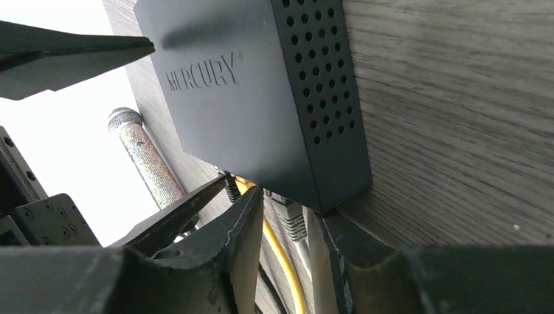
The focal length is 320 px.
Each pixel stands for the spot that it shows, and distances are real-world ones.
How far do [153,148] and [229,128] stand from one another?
0.365m

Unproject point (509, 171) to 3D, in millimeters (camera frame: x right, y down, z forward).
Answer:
(55, 3, 72)

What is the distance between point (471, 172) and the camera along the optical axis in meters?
0.080

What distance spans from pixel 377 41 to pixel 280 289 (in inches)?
8.31

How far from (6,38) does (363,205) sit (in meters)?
0.155

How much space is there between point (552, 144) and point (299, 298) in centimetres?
17.3

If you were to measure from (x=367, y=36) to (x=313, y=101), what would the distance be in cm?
2.5

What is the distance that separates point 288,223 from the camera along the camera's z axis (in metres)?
0.137

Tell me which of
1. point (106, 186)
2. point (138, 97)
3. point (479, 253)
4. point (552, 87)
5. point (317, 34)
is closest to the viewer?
point (479, 253)

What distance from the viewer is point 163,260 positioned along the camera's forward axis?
7.1 centimetres

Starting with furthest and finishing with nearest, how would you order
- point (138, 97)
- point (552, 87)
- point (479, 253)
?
point (138, 97)
point (552, 87)
point (479, 253)

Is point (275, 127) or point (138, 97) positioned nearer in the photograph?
point (275, 127)

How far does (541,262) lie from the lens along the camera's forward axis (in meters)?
0.032

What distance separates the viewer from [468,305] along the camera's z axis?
3.0 cm

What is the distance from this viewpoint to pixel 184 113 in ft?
0.626

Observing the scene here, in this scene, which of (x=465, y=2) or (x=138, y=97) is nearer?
(x=465, y=2)

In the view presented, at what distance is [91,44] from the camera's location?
6.07 inches

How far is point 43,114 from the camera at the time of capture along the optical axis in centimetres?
50.4

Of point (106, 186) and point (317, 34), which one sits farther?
point (106, 186)

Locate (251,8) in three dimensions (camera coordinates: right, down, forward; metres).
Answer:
(-0.007, -0.042, 0.091)

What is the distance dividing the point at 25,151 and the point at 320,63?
1.924 feet

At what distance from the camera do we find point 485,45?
67 millimetres

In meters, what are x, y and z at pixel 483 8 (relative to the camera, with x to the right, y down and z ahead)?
(0.043, -0.031, 0.065)
